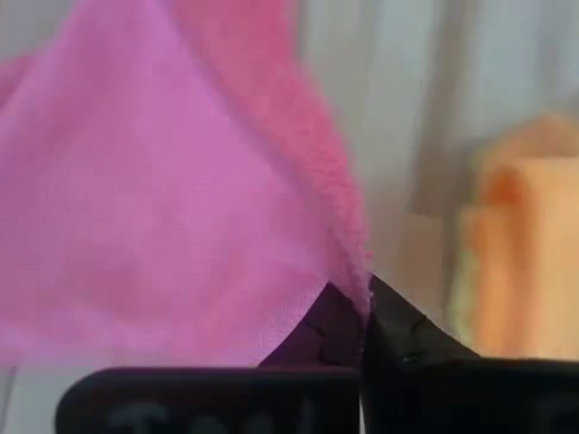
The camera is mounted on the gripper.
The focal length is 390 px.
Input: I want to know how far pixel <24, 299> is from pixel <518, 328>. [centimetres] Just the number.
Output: 25.1
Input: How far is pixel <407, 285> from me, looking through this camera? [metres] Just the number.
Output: 0.272
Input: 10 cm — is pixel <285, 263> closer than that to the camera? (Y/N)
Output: N
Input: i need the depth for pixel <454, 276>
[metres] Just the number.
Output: 0.281
